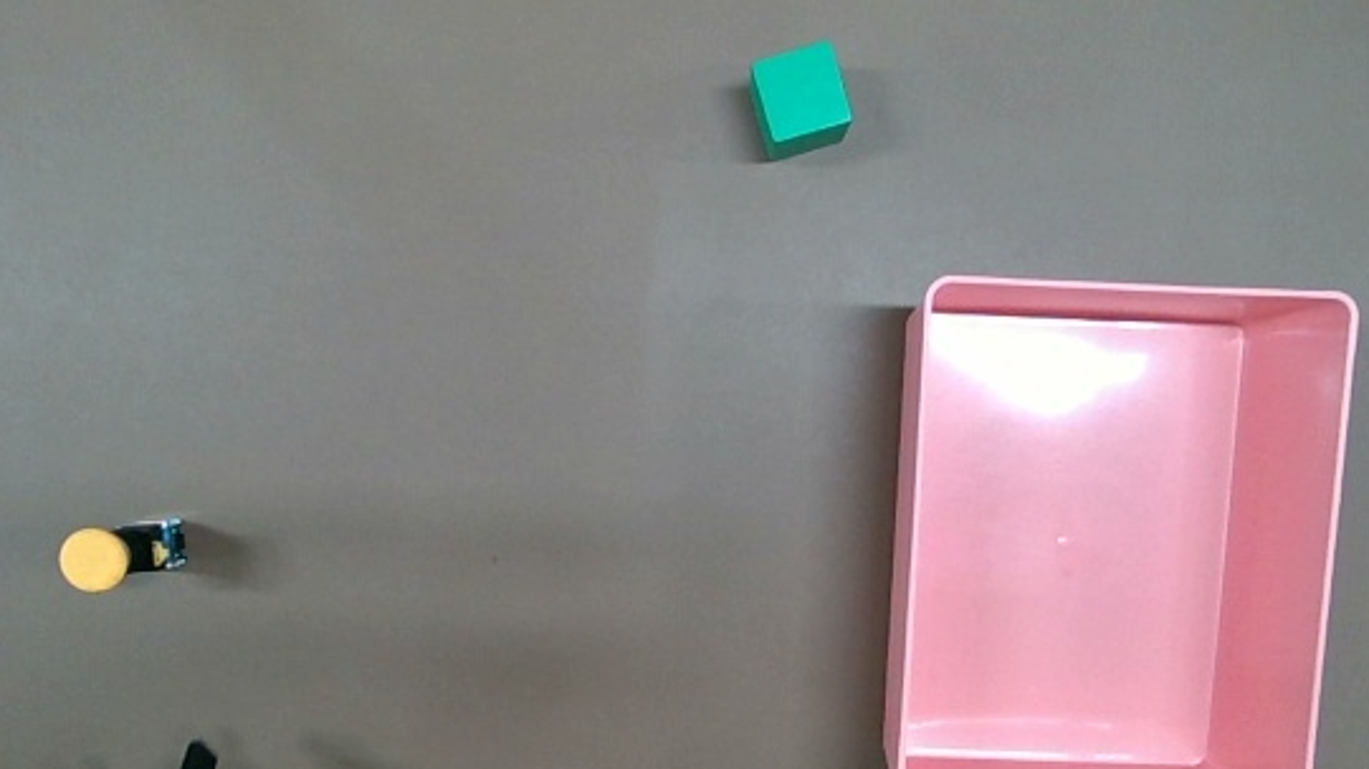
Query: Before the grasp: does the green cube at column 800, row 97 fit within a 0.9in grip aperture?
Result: Nope
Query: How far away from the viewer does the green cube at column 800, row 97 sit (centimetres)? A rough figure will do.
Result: I'd say 57cm.
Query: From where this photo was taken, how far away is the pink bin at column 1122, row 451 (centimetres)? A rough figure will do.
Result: I'd say 64cm.
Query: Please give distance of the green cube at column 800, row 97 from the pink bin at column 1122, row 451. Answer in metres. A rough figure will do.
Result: Roughly 0.31m.
